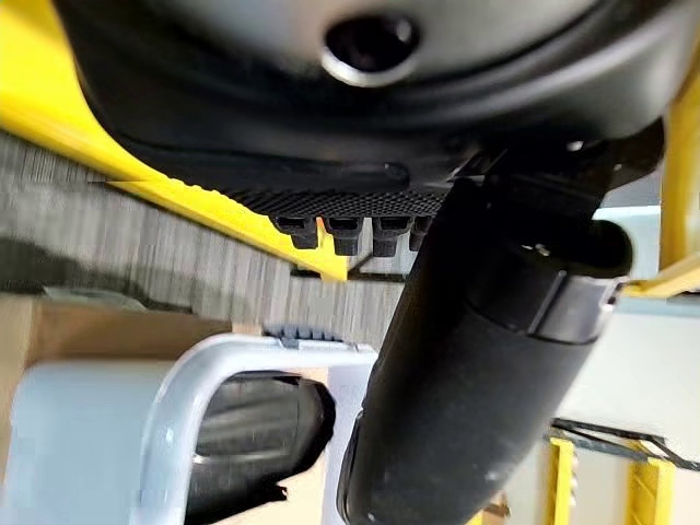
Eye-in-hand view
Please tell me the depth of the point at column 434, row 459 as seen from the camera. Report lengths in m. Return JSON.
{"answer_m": 0.071}
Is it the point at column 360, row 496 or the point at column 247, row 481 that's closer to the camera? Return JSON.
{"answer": "point at column 360, row 496"}
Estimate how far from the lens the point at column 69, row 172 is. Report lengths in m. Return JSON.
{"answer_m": 0.517}
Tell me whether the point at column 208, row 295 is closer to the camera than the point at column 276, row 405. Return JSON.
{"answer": false}
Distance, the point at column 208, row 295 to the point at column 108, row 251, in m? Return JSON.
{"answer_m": 0.214}
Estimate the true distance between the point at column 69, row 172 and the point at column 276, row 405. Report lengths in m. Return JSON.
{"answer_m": 0.497}
